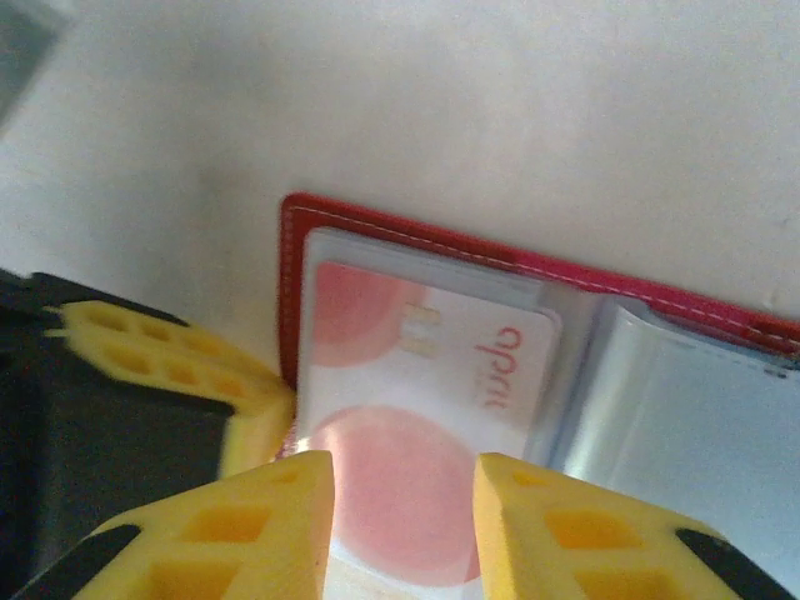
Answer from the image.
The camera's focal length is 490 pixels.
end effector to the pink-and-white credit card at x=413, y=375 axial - 25 mm
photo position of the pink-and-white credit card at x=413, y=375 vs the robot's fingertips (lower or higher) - higher
